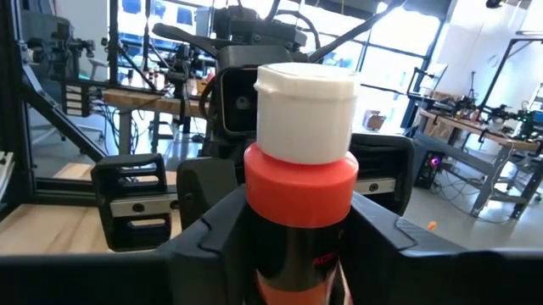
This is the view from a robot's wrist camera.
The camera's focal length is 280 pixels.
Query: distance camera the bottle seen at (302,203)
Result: 7.1 cm
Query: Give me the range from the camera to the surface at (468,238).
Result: 242.1 cm
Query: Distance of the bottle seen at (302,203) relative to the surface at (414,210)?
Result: 307.1 cm
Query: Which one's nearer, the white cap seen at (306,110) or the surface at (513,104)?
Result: The white cap seen at (306,110)
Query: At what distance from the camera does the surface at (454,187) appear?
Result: 320.2 cm
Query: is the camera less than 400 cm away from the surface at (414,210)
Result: Yes
